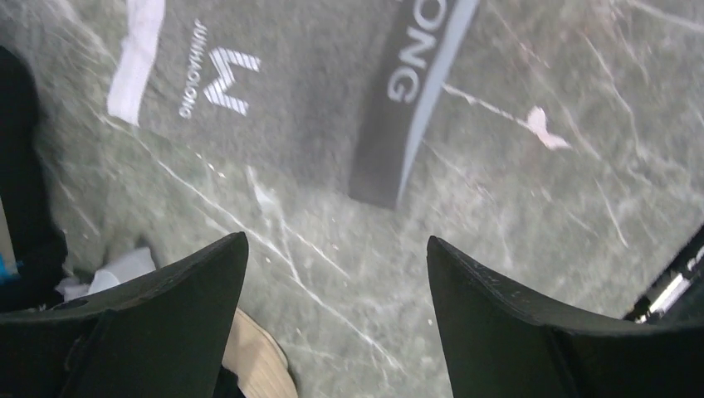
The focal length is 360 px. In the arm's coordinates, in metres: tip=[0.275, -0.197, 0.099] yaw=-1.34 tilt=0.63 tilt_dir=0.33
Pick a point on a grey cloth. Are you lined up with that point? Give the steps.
Grey cloth: pixel (286, 80)
Where the gripper would land, going straight down: (352, 192)
Gap right in the image ≈ -0.040 m
Gap up in the image ≈ 0.070 m
Image right, in the arm's axes = (cos(yaw), sin(yaw)) = (cos(-1.34), sin(-1.34)) = (0.229, -0.973)
Image up, in the arm's axes = (-sin(yaw), cos(yaw)) = (0.973, 0.229)
Move = gap right · image right + gap up · image up = -0.040 · (0.229, -0.973) + 0.070 · (0.973, 0.229) = (0.059, 0.055) m
Target = tip + move = (0.275, -0.197) + (0.059, 0.055) = (0.334, -0.142) m
Length of the move = √(0.059² + 0.055²) = 0.081 m
Lined up (within 0.02 m)? 0.081 ≥ 0.02, so no
